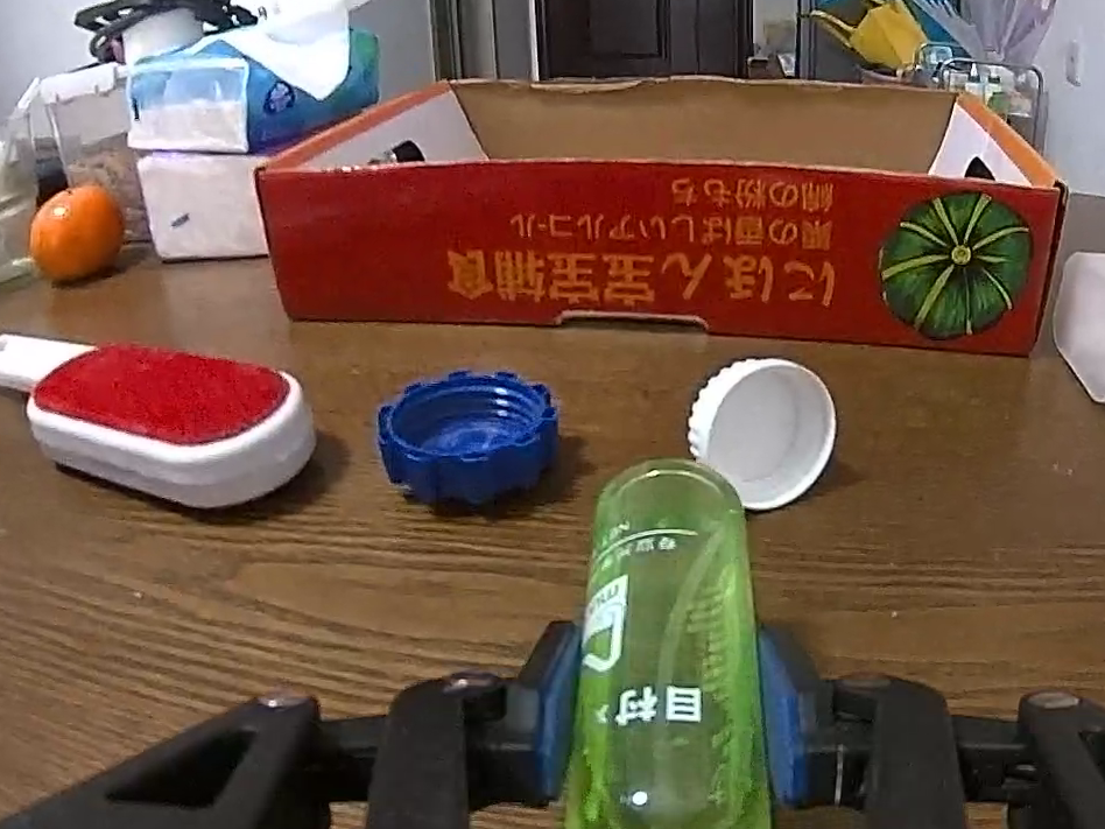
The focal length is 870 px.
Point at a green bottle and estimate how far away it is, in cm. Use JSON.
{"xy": [666, 667], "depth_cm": 12.1}
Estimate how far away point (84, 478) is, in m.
0.256
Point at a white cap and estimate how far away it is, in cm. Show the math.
Position in the image: (766, 431)
Opposite edges: (713, 374), (818, 479)
Span in pixels = √((818 − 713)² + (479 − 374)²) = 148 px
Actual span ≈ 4.3 cm
Depth = focal length × actual span / span in pixels = 870 × 4.3 / 148 = 25.3 cm
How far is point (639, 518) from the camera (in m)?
0.149
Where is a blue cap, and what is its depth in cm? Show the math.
Position in the image: (465, 436)
Opposite edges: (377, 440), (558, 440)
Span in pixels = 558 − 377 = 181 px
Actual span ≈ 5.1 cm
Depth = focal length × actual span / span in pixels = 870 × 5.1 / 181 = 24.5 cm
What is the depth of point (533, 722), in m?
0.096
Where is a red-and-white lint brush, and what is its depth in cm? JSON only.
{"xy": [164, 416], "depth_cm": 23.7}
